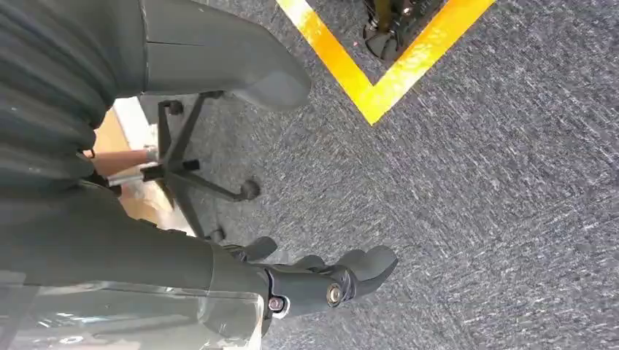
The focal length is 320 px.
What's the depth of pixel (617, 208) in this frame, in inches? I'd estimate 18.9 in.
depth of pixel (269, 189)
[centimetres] About 108.7 cm.
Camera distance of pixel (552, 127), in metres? Its depth is about 0.514 m.
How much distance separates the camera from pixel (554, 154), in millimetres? Approximately 520 mm.
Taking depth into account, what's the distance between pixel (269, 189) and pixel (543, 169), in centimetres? Close to 77.2 cm.
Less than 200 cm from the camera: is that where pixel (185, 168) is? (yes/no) Yes.
